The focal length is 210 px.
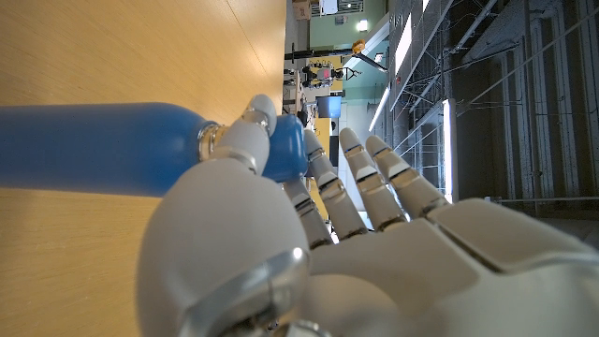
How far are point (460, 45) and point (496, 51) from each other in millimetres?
584

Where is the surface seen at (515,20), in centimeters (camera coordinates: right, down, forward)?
(314.1, -214.1, 305.0)

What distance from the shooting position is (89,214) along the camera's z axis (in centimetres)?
26.3

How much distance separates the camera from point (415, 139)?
5.49m

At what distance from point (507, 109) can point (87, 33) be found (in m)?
4.93

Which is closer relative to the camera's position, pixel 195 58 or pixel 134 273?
pixel 134 273

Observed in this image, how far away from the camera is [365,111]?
562.8cm

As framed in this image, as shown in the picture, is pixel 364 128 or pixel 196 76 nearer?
pixel 196 76

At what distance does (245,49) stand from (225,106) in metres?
0.25

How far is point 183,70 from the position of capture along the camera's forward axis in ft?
1.40

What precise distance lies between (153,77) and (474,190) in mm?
5036

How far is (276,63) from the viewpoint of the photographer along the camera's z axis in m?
1.06

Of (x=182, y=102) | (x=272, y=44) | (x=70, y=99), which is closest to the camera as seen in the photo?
(x=70, y=99)

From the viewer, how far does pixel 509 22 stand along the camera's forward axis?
3095 millimetres

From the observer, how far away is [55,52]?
0.754 feet

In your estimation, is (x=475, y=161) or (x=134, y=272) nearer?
(x=134, y=272)

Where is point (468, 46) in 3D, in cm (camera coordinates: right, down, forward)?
(331.3, -241.3, 411.2)

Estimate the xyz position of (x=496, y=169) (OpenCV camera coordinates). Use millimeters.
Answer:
(3550, -154, 3773)

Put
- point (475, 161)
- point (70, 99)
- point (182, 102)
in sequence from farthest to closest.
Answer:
point (475, 161) → point (182, 102) → point (70, 99)

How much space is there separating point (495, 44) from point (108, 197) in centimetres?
536.1

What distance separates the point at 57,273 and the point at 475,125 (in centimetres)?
528.6

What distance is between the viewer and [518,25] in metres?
3.12

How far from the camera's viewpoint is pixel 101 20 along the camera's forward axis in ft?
0.90
